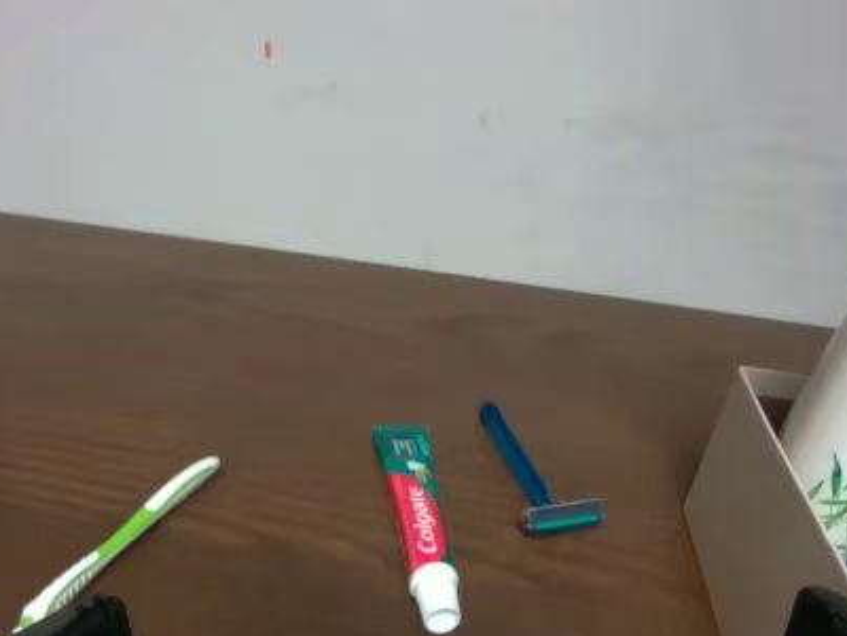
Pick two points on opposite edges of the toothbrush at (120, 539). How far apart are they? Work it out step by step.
Actual span ≈ 11.7 cm
Opposite edges: (13, 632), (215, 458)
Span in pixels = √((215 − 13)² + (632 − 458)²) = 267 px
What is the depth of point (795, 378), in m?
0.330
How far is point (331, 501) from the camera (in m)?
0.356
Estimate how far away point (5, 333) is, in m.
0.461
